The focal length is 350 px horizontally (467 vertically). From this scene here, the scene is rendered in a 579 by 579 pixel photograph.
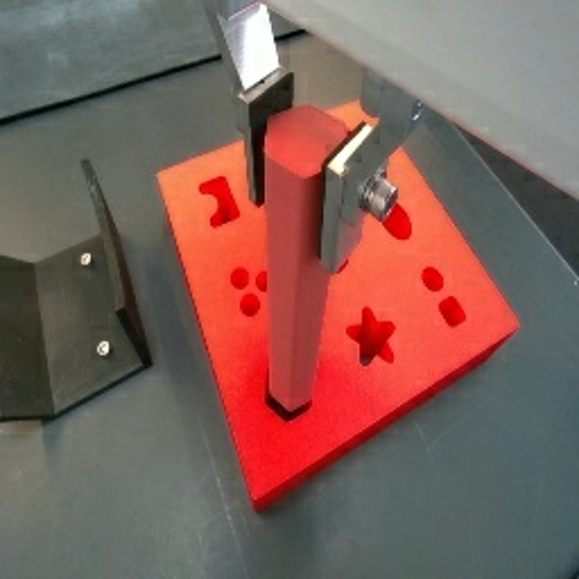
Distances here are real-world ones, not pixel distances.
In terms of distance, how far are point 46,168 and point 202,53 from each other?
0.22 m

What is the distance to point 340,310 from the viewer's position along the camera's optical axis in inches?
10.76

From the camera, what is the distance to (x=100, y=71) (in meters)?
0.43

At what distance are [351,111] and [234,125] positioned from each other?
0.464ft

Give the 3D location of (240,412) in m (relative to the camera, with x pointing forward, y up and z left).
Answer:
(0.238, -0.062, 0.028)

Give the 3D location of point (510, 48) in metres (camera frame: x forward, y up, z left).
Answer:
(0.060, 0.031, -0.039)

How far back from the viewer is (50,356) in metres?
0.29

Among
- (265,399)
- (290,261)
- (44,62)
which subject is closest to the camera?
(290,261)

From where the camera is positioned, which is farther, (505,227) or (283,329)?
(505,227)

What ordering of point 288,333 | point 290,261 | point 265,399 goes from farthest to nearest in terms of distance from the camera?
1. point 265,399
2. point 288,333
3. point 290,261

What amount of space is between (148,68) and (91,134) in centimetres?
10.0

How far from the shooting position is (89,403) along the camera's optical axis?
11.10 inches

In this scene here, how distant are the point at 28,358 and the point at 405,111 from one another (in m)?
0.31

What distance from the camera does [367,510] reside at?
0.26 m

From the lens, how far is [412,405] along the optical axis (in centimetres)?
27.5

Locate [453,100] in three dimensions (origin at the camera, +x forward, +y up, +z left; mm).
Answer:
(70, 28, -34)

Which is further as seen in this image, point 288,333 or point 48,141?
point 48,141

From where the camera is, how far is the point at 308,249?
0.14 meters

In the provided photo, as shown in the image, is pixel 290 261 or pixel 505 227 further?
pixel 505 227

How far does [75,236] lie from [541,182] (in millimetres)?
479

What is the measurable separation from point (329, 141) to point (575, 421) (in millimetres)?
318

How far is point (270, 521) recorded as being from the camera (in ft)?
0.84

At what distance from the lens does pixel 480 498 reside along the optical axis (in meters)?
0.27
